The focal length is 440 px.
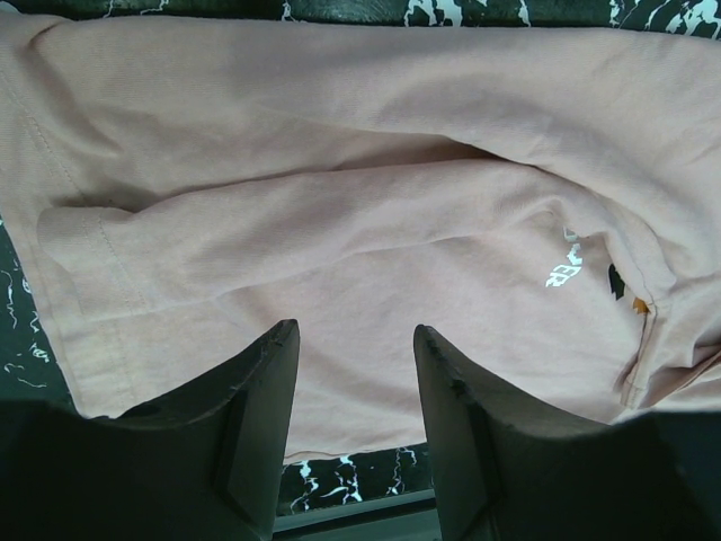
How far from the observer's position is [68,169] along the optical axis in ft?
0.564

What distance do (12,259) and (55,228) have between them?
47 mm

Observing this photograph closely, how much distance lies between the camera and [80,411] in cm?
25.5

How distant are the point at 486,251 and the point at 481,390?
17.0 centimetres

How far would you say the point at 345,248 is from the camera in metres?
0.211

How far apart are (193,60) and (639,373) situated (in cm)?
37.7

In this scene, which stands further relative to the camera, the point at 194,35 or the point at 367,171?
the point at 367,171

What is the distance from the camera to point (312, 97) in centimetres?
15.9

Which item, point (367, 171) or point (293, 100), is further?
point (367, 171)

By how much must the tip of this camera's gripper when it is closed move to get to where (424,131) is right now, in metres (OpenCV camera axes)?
(0.026, -0.076, 0.024)

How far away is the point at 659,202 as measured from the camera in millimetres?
236

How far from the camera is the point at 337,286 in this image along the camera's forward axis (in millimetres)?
244

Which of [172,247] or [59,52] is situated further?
[172,247]

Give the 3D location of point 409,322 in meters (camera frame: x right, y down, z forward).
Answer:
(0.029, 0.030, 0.272)

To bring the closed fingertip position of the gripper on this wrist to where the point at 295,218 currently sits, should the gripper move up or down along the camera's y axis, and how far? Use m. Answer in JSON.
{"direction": "up", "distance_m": 0.044}

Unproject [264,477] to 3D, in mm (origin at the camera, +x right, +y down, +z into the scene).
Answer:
(-22, 46, 99)

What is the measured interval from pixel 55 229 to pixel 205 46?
3.60 inches

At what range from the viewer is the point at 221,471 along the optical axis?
6.9cm

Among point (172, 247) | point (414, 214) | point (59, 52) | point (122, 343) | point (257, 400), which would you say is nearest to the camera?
point (257, 400)

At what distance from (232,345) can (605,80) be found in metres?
0.233

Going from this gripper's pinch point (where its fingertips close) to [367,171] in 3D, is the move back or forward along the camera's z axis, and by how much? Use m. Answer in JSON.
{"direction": "forward", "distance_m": 0.042}

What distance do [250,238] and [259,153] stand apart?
0.120 feet

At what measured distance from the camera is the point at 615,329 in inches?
12.49

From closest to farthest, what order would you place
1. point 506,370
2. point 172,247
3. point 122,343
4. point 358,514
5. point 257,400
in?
point 257,400 < point 172,247 < point 122,343 < point 506,370 < point 358,514

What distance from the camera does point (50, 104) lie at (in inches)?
6.13

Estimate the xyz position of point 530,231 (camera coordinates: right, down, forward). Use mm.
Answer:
(93, -24, 243)

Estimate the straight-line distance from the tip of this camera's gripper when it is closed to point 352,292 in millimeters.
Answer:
99
